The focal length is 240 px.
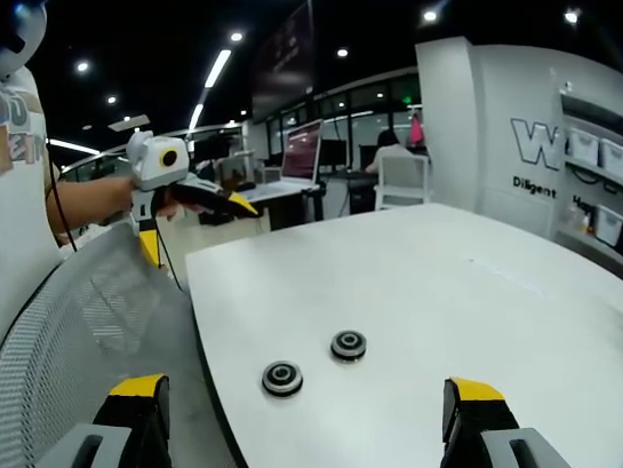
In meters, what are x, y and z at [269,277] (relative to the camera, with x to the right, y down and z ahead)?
(-0.083, 0.084, 0.461)

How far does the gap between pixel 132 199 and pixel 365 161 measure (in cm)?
329.2

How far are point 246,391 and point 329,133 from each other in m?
4.394

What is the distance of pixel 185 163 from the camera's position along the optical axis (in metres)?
0.291

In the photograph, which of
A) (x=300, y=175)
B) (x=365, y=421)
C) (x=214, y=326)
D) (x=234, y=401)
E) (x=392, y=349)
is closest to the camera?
(x=365, y=421)

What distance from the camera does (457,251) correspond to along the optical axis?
556 millimetres

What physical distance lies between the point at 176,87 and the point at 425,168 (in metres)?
3.518

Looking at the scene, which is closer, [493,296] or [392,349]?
[392,349]

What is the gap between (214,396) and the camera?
0.216 meters

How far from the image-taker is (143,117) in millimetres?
2950

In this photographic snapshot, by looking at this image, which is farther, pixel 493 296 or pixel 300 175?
pixel 300 175

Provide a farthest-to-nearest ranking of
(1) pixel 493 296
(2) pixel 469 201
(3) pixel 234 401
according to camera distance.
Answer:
1. (2) pixel 469 201
2. (1) pixel 493 296
3. (3) pixel 234 401

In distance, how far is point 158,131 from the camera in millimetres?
3889

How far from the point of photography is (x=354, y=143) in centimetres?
378.6

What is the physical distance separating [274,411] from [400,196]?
193.0 cm

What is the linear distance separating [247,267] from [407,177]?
1713 millimetres

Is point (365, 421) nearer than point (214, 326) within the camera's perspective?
Yes

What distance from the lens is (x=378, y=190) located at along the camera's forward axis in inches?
77.34

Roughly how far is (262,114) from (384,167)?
1.249 m

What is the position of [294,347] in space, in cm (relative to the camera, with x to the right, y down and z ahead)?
(-2.2, 14.3, 28.4)

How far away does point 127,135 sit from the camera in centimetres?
341.3

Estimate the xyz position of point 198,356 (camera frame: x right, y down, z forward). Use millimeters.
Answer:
(-157, 165, 276)

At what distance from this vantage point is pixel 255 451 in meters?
0.146
